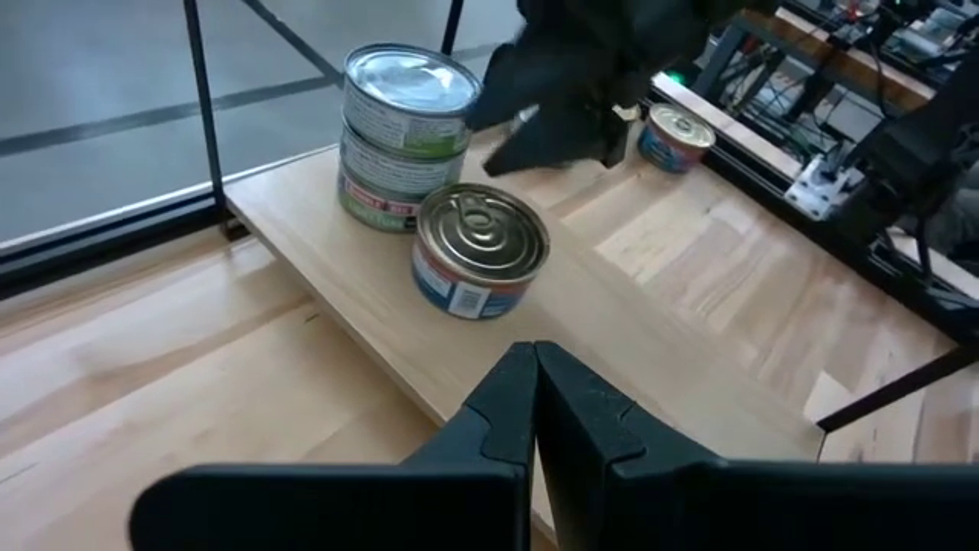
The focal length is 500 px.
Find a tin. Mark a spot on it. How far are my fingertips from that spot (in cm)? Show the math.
Where the fingertips would meet: pixel (538, 367), depth: about 11.0 cm
Tin: pixel (481, 250), depth: about 29.9 cm
Ahead = object depth - fingertip depth = 29.9 - 11.0 = 18.9 cm
Right of the fingertips: about -1.7 cm
Down from the fingertips: about -3.7 cm
Total distance = sqrt(ahead^2 + right^2 + down^2) = sqrt(18.9^2 + (-1.7)^2 + (-3.7)^2) = 19.3 cm
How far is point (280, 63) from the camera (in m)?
2.064
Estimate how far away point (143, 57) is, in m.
1.840
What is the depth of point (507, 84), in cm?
24.8
